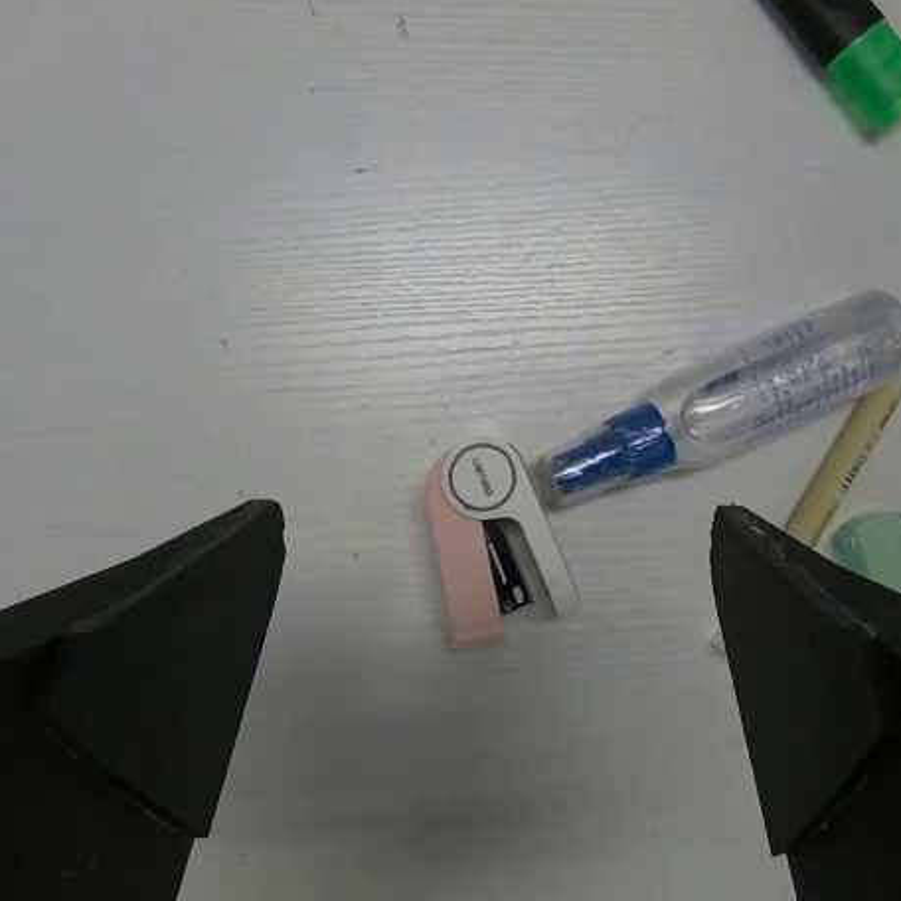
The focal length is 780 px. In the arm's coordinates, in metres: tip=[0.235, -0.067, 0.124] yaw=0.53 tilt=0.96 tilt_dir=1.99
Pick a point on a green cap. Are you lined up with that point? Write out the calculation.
Green cap: at (880, 81)
Spot straight below the gripper: (460, 509)
Error right in the picture ≈ 0.147 m
Error up in the picture ≈ 0.150 m
Picture right, in the arm's axes = (cos(yaw), sin(yaw)) = (cos(0.53), sin(0.53)) = (0.863, 0.506)
Picture up, in the arm's axes = (-sin(yaw), cos(yaw)) = (-0.506, 0.863)
Move = error right * picture right + error up * picture up = 0.147 * (0.863, 0.506) + 0.150 * (-0.506, 0.863) = (0.051, 0.204) m
Goal = tip + move = (0.235, -0.067) + (0.051, 0.204) = (0.286, 0.137) m
Length of the move = sqrt(0.051^2 + 0.204^2) = 0.210 m
Lined up (within 0.02 m)? 0.210 >= 0.02, so no
